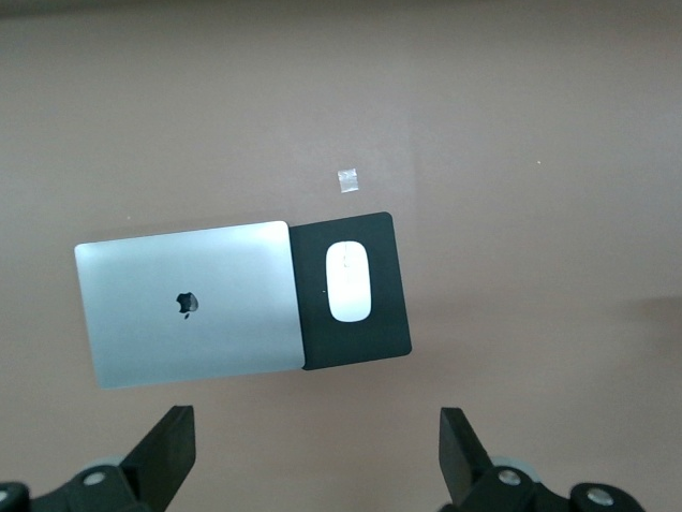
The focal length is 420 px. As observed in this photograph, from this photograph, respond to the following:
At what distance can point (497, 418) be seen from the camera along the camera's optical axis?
0.598 meters

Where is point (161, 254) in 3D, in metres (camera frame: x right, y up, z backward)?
(-0.250, 0.001, -0.578)

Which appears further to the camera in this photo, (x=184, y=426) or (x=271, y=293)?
(x=271, y=293)

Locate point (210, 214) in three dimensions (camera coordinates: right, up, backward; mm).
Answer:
(-183, 59, -586)

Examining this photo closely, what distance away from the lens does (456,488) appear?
0.415ft

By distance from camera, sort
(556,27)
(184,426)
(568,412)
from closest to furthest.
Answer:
(184,426) → (556,27) → (568,412)

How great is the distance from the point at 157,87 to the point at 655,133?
691 mm

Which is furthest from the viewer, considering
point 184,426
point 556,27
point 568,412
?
point 568,412

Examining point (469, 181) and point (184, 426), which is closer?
point (184, 426)

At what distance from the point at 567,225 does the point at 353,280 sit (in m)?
0.310

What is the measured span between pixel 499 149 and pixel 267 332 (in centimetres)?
40.9

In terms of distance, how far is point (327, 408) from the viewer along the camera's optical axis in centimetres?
60.2

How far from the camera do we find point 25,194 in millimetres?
590

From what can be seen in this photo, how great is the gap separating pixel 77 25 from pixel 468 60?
1.761 feet

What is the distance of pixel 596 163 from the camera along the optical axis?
0.570 m

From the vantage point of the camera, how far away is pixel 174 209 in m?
0.586

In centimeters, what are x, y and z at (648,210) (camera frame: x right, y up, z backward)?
(43.0, 6.3, -57.4)

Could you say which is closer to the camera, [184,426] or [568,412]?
[184,426]

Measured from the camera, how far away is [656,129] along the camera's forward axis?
1.855 ft

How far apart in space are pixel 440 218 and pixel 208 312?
1.146 feet

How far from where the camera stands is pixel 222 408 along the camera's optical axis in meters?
0.605

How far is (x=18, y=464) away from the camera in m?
0.618

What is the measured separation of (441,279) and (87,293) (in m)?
0.500
